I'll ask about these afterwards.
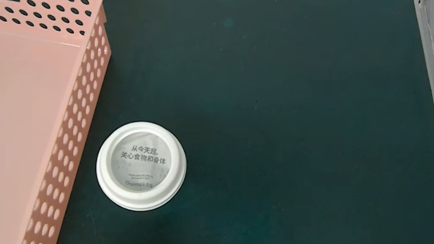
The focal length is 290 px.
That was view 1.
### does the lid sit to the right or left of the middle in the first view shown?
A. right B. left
B.

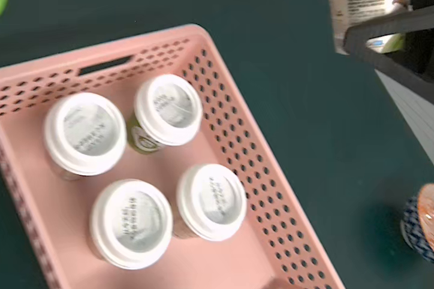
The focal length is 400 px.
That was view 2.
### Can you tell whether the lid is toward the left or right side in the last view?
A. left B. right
A.

